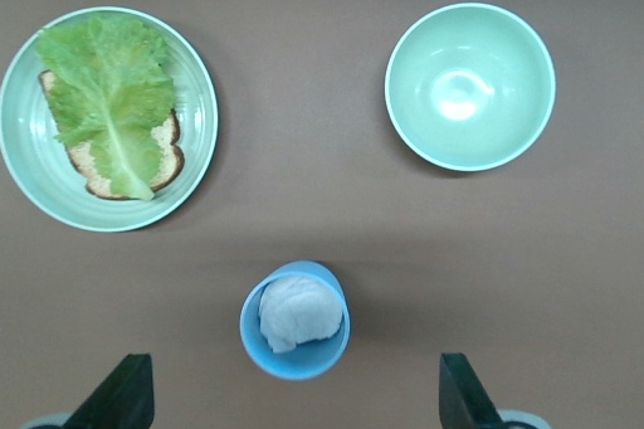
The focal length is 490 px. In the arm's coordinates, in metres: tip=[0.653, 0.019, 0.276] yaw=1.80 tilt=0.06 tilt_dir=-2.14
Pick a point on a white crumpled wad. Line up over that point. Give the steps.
White crumpled wad: at (293, 318)
Spot straight below the gripper: (330, 233)
Offset right in the picture: about -0.027 m
Offset up in the picture: about -0.056 m
Picture right, in the arm's axes = (cos(yaw), sin(yaw)) = (cos(1.80), sin(1.80)) = (-0.227, 0.974)
Picture up, in the arm's axes = (-sin(yaw), cos(yaw)) = (-0.974, -0.227)
Move = offset right * picture right + offset up * picture up = -0.027 * (-0.227, 0.974) + (-0.056) * (-0.974, -0.227) = (0.061, -0.014) m
New position = tip + move = (0.653, 0.019) + (0.061, -0.014) = (0.714, 0.005) m
Length of the move = sqrt(0.061^2 + (-0.014)^2) = 0.063 m
Already lined up (within 0.02 m)? 0.063 >= 0.02, so no
